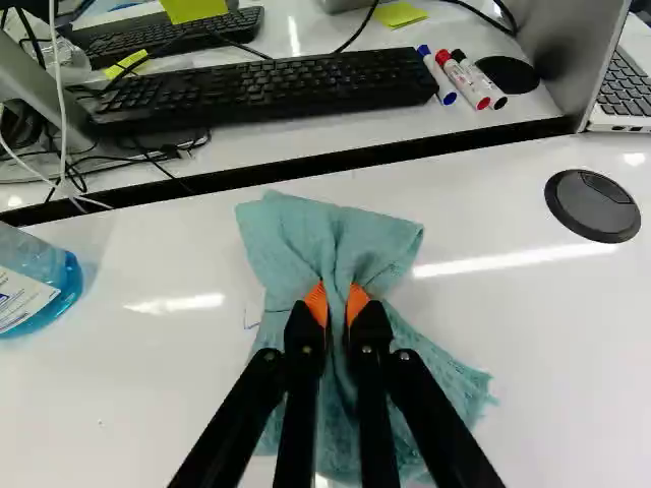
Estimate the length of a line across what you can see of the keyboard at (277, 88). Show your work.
Actual size ≈ 42.0 cm
Edge pixels: (100, 107), (430, 73)
Size in pixels = √((430 - 100)² + (107 - 73)²) = 332 px
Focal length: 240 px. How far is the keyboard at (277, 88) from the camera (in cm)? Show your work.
Distance = focal length · actual size / size in pixels = 240 · 42.0 / 332 = 30.4 cm
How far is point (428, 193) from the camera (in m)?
0.26
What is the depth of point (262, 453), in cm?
16.1
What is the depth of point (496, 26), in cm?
37.9
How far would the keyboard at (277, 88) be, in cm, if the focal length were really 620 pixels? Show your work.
Distance = focal length · actual size / size in pixels = 620 · 42.0 / 332 = 78.4 cm
